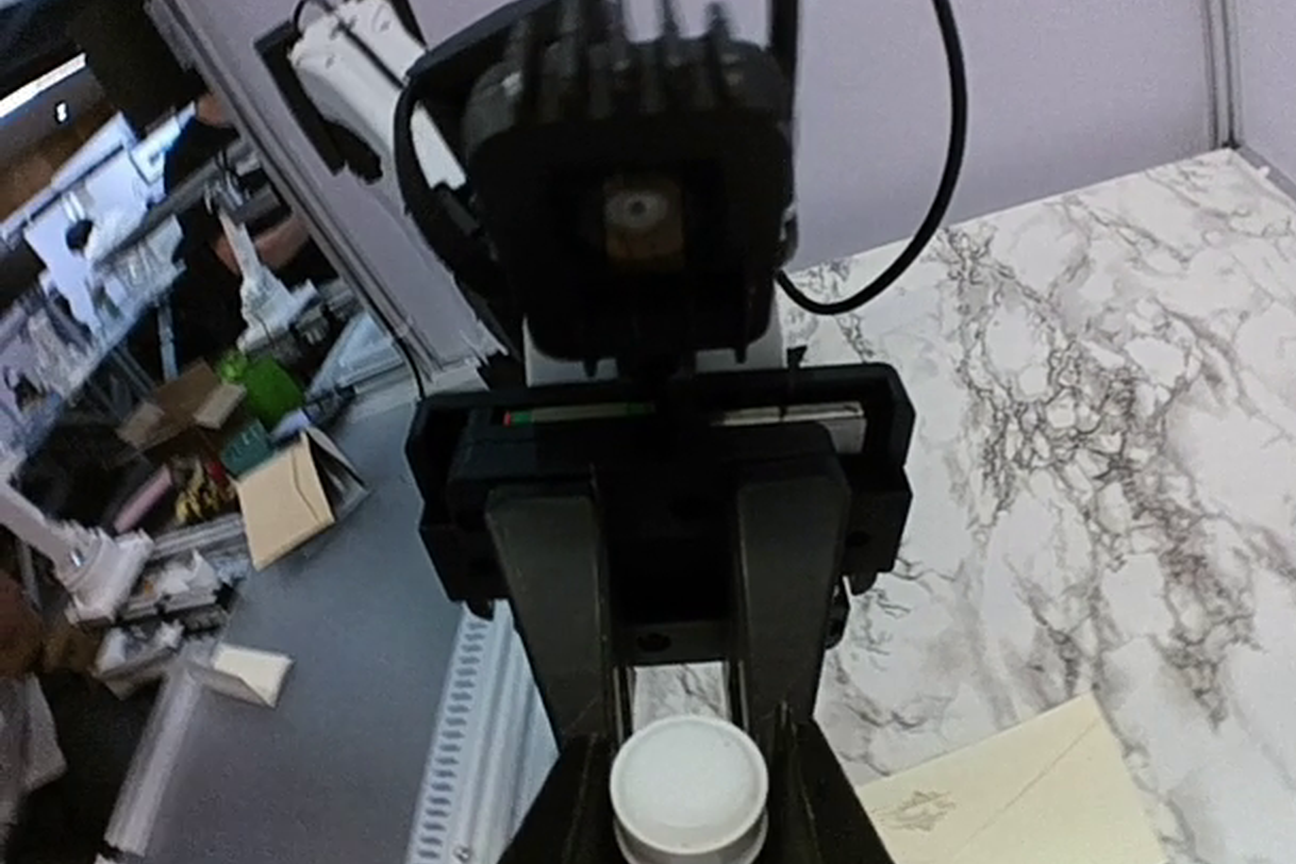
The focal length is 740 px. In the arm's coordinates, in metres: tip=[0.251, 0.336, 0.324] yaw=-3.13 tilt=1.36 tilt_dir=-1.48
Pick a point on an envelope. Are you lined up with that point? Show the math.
Envelope: pixel (1028, 818)
Going straight down, the gripper lands: below the picture
Gap right in the picture ~ 0.080 m
Gap up in the picture ~ 0.056 m
Picture right, in the arm's axes = (cos(yaw), sin(yaw)) = (cos(-3.13), sin(-3.13)) = (-1.000, -0.012)
Picture up, in the arm's axes = (-sin(yaw), cos(yaw)) = (0.012, -1.000)
Move = gap right * picture right + gap up * picture up = 0.080 * (-1.000, -0.012) + 0.056 * (0.012, -1.000) = (-0.079, -0.057) m
New position = tip + move = (0.251, 0.336) + (-0.079, -0.057) = (0.172, 0.279) m
Length of the move = sqrt((-0.079)**2 + (-0.057)**2) = 0.097 m
Lined up (within 0.02 m)? 0.097 >= 0.02, so no
